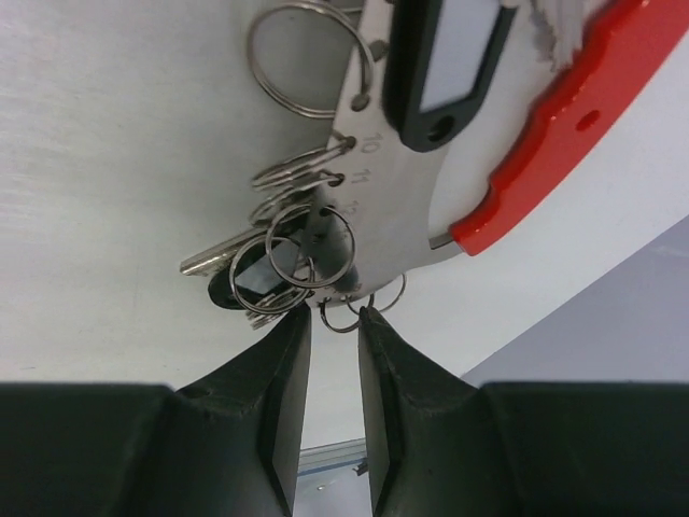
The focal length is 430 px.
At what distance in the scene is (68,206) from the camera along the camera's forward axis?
0.298 feet

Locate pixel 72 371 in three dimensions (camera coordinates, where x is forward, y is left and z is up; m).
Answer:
(0.141, 0.091, -0.038)

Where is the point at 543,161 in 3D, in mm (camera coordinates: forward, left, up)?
(120, -57, 27)

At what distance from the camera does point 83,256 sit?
10.3cm

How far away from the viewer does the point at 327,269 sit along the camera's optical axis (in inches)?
5.14

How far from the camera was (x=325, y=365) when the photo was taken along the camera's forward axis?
8.34 inches

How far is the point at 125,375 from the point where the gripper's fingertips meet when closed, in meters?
0.081

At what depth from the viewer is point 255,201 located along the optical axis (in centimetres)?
10.8

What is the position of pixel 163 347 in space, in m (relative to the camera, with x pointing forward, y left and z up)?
(0.148, 0.063, -0.032)

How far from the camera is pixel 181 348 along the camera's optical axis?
0.153 metres

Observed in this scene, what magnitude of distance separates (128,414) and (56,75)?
0.215 feet

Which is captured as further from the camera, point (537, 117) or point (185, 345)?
point (185, 345)

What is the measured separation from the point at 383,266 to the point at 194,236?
0.062 metres

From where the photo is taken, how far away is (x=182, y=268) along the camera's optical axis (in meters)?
0.118

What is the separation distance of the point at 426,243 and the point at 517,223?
3.4 centimetres

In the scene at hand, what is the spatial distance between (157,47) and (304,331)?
0.251 feet

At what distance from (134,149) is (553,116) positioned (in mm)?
100

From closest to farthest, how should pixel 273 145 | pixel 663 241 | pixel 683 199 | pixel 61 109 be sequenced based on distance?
pixel 61 109
pixel 273 145
pixel 683 199
pixel 663 241

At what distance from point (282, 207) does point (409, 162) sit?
35 millimetres

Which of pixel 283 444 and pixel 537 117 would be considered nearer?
pixel 283 444

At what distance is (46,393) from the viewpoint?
3.3 cm

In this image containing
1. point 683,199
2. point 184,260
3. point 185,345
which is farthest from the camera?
point 683,199

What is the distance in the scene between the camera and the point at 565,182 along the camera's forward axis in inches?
5.86

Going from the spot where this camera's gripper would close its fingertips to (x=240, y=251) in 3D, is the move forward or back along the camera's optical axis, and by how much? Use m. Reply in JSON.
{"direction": "back", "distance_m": 0.034}

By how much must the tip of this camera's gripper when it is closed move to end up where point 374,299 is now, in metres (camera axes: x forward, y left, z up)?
(0.018, -0.015, 0.002)

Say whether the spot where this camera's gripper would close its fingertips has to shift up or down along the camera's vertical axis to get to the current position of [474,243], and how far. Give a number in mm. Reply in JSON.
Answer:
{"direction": "up", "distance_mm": 23}

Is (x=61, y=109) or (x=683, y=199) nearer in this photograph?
(x=61, y=109)
